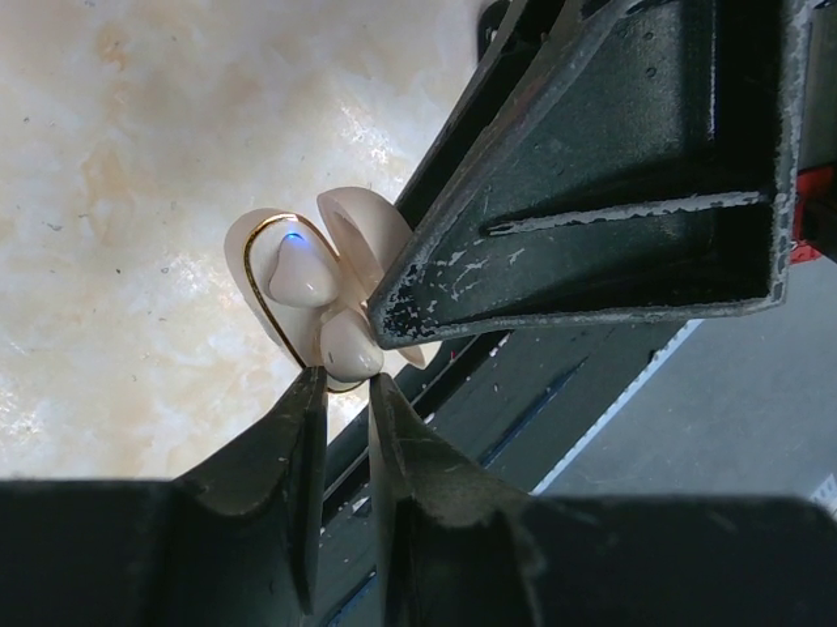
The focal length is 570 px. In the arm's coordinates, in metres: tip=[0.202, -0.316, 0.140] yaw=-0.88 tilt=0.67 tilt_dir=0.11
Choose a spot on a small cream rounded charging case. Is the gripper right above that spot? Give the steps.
Small cream rounded charging case: pixel (305, 277)
Spot straight below the gripper: (344, 386)
Gap right in the picture ≈ -0.010 m
Gap up in the picture ≈ 0.032 m
Picture right, in the arm's axes = (cos(yaw), sin(yaw)) = (cos(-0.88), sin(-0.88)) = (0.637, -0.771)
Picture up, in the arm's axes = (-sin(yaw), cos(yaw)) = (0.771, 0.637)
Move = gap right × picture right + gap up × picture up = -0.010 × (0.637, -0.771) + 0.032 × (0.771, 0.637) = (0.018, 0.028) m
New position = tip + move = (0.202, -0.316) + (0.018, 0.028) = (0.220, -0.288) m
Length of the move = √(0.018² + 0.028²) = 0.033 m
Lined up (within 0.02 m)? 0.033 ≥ 0.02, so no
